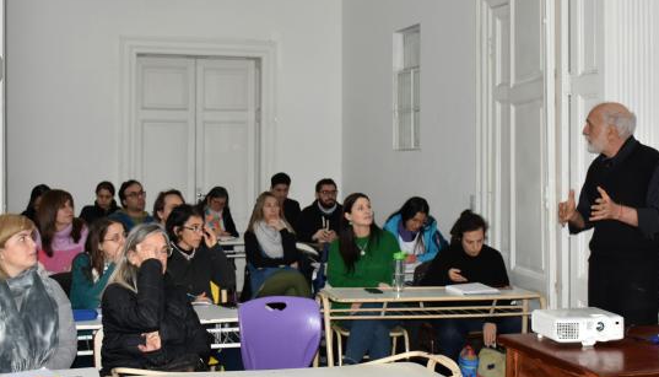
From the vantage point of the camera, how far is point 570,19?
191 inches

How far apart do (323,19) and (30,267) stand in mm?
6728

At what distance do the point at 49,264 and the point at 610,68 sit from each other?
3.58 meters

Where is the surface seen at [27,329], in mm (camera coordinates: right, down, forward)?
(-1143, 535, 3157)

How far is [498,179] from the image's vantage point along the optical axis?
6092mm

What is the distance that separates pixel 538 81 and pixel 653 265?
191 cm

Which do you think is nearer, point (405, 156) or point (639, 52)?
point (639, 52)

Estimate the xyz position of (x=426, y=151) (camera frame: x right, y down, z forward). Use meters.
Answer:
(0.83, -0.32, 7.27)

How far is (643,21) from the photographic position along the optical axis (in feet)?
14.6

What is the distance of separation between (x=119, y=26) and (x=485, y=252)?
523 cm

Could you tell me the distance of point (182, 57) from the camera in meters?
9.25

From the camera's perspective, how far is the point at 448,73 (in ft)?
22.7

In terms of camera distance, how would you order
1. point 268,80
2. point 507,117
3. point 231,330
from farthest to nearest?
point 268,80 → point 507,117 → point 231,330

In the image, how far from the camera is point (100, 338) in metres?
3.35

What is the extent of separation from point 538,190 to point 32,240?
10.9 feet

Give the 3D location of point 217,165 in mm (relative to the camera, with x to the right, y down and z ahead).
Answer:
(-1252, -261, 9419)

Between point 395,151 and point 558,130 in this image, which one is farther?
point 395,151

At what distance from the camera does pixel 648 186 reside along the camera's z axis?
370 centimetres

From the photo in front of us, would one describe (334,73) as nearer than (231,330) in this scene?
No

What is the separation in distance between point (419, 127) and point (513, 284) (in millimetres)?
2107

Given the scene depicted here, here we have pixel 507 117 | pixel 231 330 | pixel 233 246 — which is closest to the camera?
pixel 231 330

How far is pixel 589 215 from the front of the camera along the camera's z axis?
3889 mm

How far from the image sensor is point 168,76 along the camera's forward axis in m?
9.24
